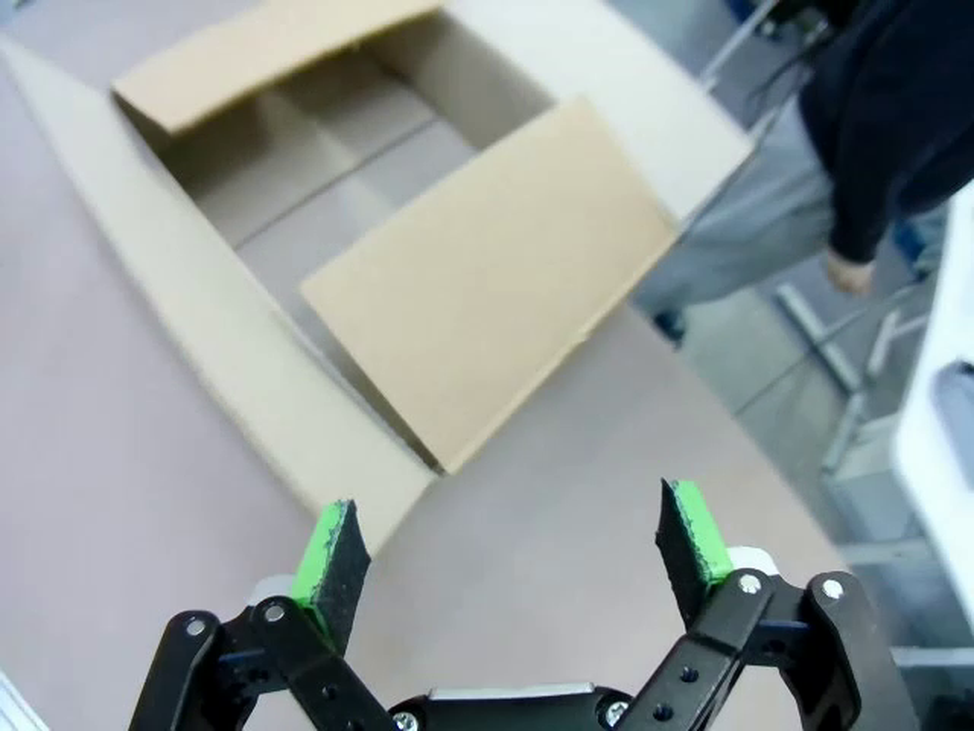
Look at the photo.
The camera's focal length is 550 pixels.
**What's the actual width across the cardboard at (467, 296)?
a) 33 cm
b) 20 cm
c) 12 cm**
c) 12 cm

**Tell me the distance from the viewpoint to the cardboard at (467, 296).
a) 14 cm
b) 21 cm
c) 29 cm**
c) 29 cm

